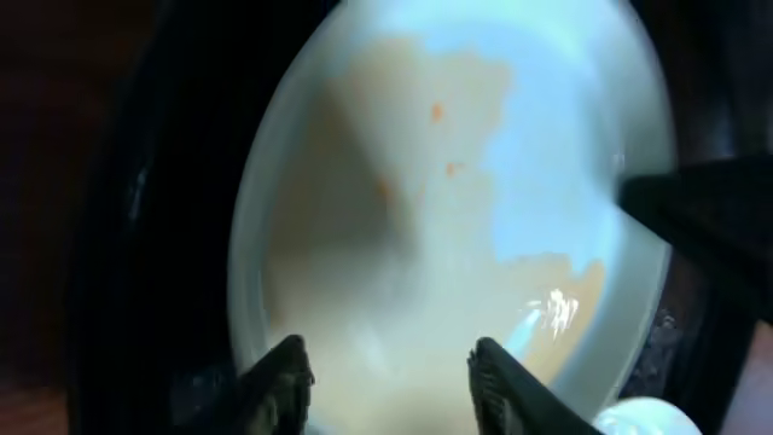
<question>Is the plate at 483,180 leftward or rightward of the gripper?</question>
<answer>I'm going with right.</answer>
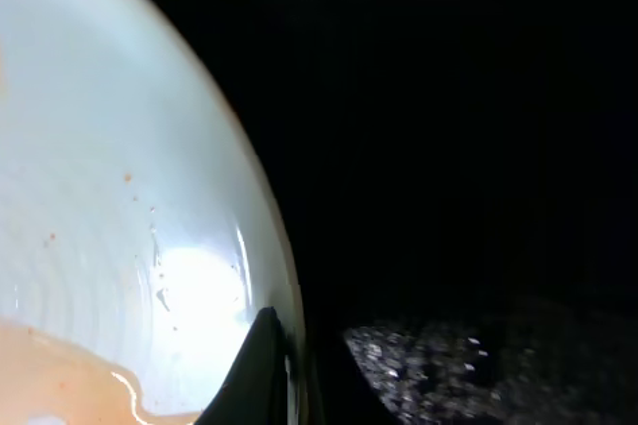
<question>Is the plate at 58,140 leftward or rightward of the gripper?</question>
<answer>I'm going with left.</answer>
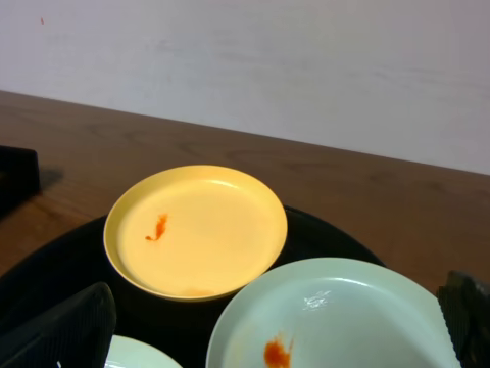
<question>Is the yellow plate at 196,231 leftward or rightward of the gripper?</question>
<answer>I'm going with left.</answer>
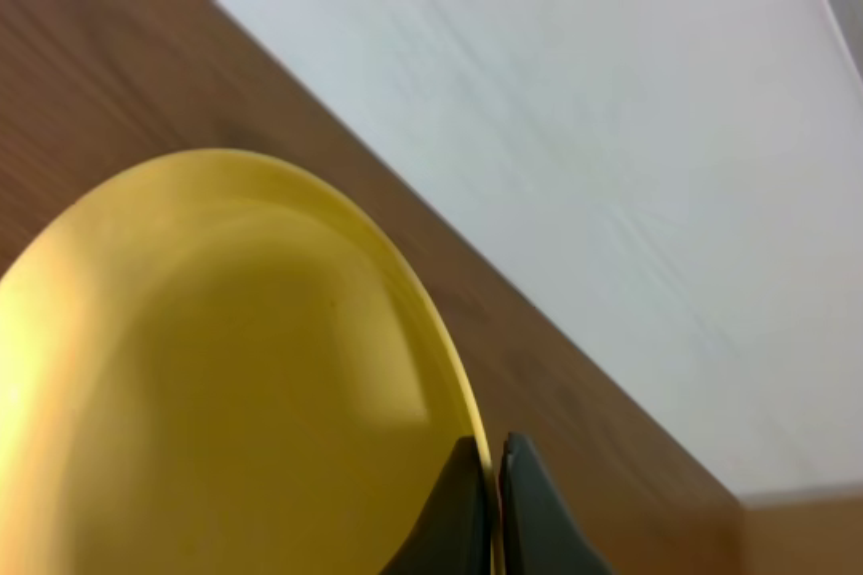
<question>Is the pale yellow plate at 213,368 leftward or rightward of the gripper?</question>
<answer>I'm going with left.</answer>
